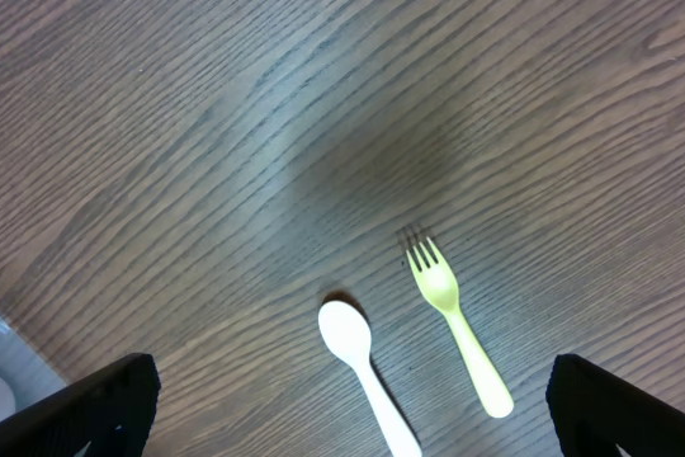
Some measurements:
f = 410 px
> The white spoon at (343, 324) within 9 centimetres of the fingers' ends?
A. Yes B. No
B
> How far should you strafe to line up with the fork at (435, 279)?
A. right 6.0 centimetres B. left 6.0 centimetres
A
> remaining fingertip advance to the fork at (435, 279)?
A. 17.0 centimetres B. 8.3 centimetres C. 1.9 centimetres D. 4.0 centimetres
A
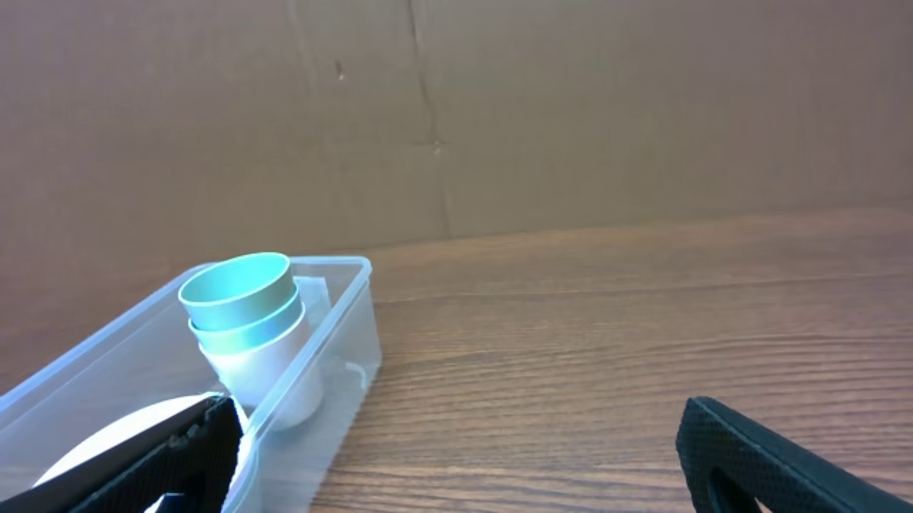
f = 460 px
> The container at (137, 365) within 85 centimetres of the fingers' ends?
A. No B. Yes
B
